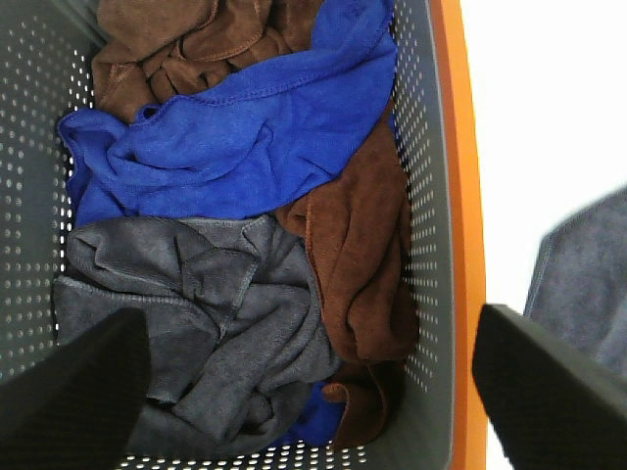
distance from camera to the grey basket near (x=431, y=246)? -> Approximately 0.284 m.
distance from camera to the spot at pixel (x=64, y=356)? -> Approximately 0.091 m.
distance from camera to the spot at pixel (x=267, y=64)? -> Approximately 0.368 m.
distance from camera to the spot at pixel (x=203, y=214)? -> Approximately 0.383 m.
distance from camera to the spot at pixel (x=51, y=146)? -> Approximately 0.344 m.
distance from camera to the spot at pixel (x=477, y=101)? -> Approximately 0.432 m.
